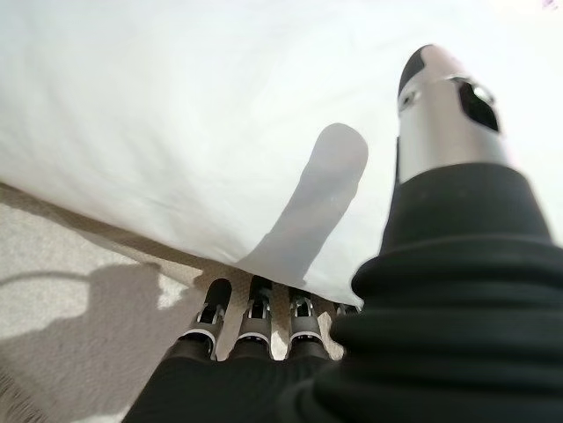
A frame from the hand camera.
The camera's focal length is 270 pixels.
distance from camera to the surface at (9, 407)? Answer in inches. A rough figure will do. 6 in
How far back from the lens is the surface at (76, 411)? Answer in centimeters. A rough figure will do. 15 cm
